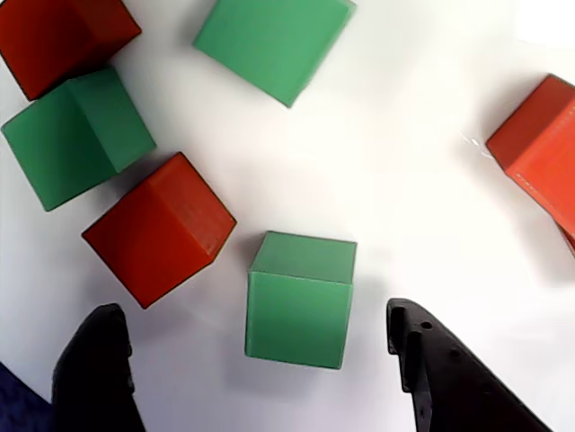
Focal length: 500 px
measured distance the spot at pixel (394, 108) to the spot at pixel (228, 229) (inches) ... 2
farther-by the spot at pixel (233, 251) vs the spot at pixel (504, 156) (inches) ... 1
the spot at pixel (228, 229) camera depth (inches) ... 4
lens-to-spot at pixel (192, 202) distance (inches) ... 4
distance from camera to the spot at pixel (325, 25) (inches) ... 3
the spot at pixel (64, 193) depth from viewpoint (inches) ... 3
